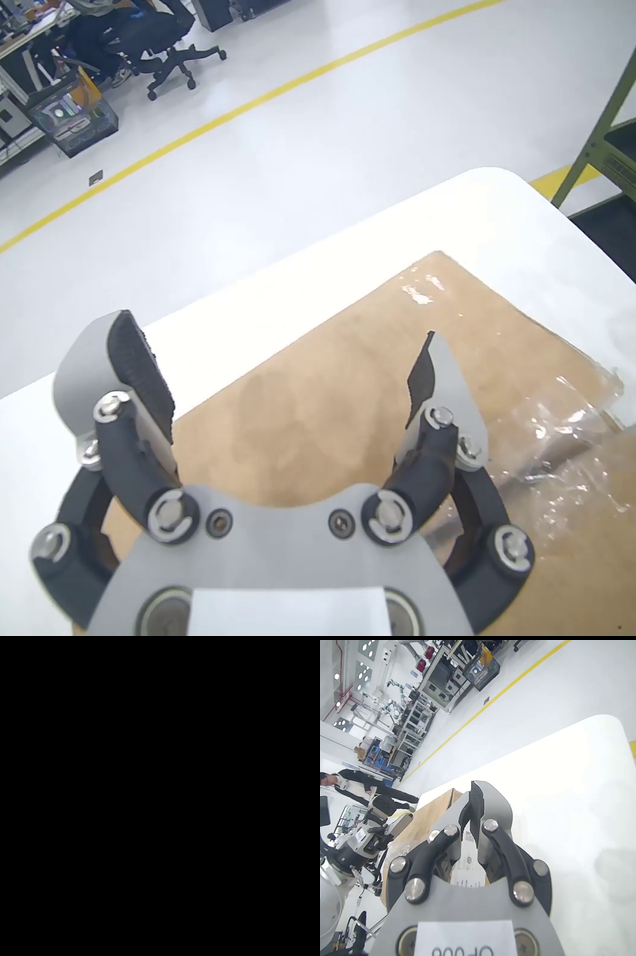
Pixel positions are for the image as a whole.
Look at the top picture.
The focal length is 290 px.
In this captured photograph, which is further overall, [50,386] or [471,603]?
[50,386]

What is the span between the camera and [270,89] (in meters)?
1.768

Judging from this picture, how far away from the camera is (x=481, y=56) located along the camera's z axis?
1.570 metres

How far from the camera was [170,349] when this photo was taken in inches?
15.41

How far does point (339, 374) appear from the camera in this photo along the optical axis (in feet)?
0.575

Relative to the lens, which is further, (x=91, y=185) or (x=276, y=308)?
(x=91, y=185)

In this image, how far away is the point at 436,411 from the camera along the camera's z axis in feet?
0.297

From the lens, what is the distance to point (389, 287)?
0.195 metres

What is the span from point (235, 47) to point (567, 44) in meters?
2.227

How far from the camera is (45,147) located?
2.061 meters

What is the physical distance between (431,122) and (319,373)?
5.388ft

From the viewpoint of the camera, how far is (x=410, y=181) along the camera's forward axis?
126.0cm

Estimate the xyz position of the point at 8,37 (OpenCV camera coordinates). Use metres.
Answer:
(-2.052, -1.902, 1.440)

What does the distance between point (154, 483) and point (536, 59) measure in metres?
2.345

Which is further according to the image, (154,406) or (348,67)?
(348,67)

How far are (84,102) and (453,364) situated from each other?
2799mm

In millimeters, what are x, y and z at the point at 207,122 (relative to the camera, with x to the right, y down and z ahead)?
(-696, -1242, 1730)
